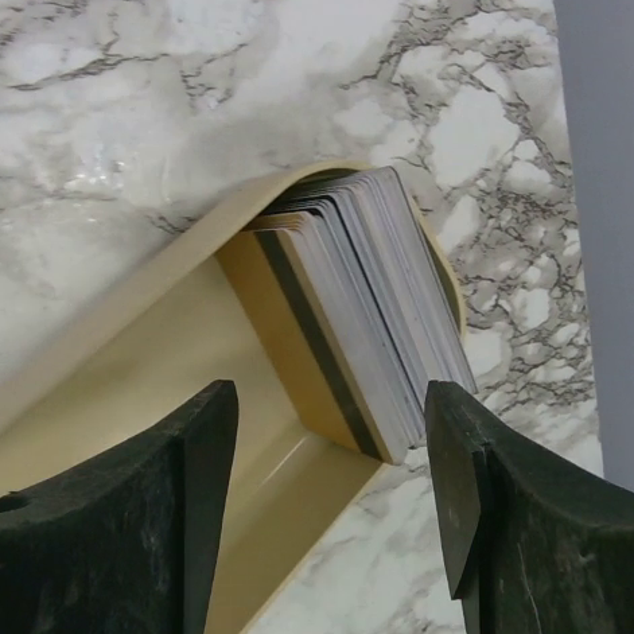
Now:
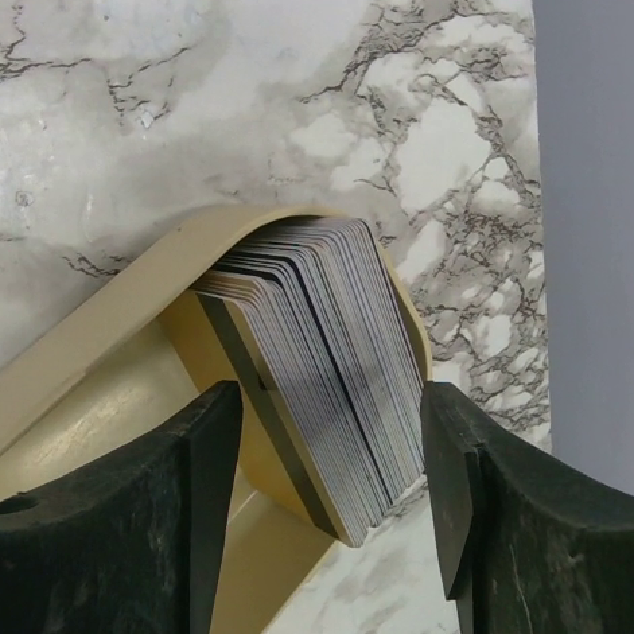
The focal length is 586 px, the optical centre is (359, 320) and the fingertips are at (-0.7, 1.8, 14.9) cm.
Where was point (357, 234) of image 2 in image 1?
[387, 178]
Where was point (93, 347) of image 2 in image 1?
[161, 287]
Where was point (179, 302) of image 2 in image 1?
[235, 240]
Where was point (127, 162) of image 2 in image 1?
[197, 137]
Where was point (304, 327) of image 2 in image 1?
[344, 254]
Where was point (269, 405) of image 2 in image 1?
[320, 335]
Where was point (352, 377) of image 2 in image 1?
[386, 300]
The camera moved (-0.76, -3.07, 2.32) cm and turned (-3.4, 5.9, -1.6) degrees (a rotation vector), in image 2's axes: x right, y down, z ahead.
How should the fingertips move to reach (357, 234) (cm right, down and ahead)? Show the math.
Match in image 1: (387, 178)
Lens distortion: small
Corrected for the turn = (387, 178) rotated by (3.4, -5.9, 1.6) degrees = (331, 141)
Disparity in y = 141 − 234 = -93 px
Pixels from centre = 141 − 320 = -179 px
Depth = (focal length × move down − pixels from centre × move ahead) ÷ disparity = (586 × (-3.07) − (-179) × 2.32) ÷ (-93) = (-1799.02 − (-415.28)) ÷ (-93) = -1383.74 ÷ (-93) = 14.9 cm
Right of the camera = (x − centre x) × depth ÷ focal length = (357 − 359) × 14.9 ÷ 586 = -0.1 cm
Down from the camera = (y − centre y) × depth ÷ focal length = (234 − 320) × 14.9 ÷ 586 = -2.2 cm
From the fingertips = (right, down, depth) − fingertips = (-0.1, -2.2, 14.9) − (-0.7, 1.8, 14.9) = (0.6, -4.0, 0.0) cm
Between the fingers? no
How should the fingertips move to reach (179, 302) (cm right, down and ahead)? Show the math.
Match in image 1: (235, 240)
Lens distortion: small
Corrected for the turn = (235, 240) rotated by (3.4, -5.9, 1.6) degrees = (172, 197)
Disparity in y = 197 − 302 = -105 px
Pixels from centre = 197 − 320 = -123 px
Depth = (focal length × move down − pixels from centre × move ahead) ÷ disparity = (586 × (-3.07) − (-123) × 2.32) ÷ (-105) = (-1799.02 − (-285.36)) ÷ (-105) = -1513.66 ÷ (-105) = 14.4 cm
Right of the camera = (x − centre x) × depth ÷ focal length = (179 − 359) × 14.4 ÷ 586 = -4.4 cm
Down from the camera = (y − centre y) × depth ÷ focal length = (302 − 320) × 14.4 ÷ 586 = -0.4 cm
From the fingertips = (right, down, depth) − fingertips = (-4.4, -0.4, 14.4) − (-0.7, 1.8, 14.9) = (-3.7, -2.2, -0.5) cm
Between the fingers? no
